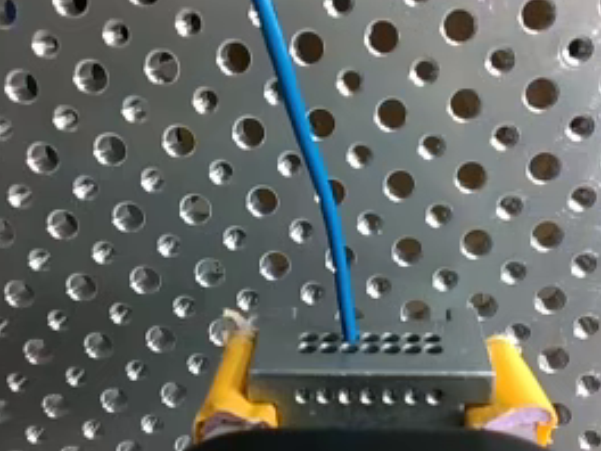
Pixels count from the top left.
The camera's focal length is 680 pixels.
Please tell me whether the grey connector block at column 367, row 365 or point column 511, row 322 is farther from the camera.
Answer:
point column 511, row 322
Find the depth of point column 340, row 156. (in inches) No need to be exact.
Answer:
8
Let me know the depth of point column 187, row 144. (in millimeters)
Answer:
204
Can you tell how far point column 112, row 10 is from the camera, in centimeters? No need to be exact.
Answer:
19
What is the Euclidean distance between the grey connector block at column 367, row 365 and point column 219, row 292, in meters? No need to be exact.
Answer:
0.09
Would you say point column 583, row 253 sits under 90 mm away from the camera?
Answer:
No
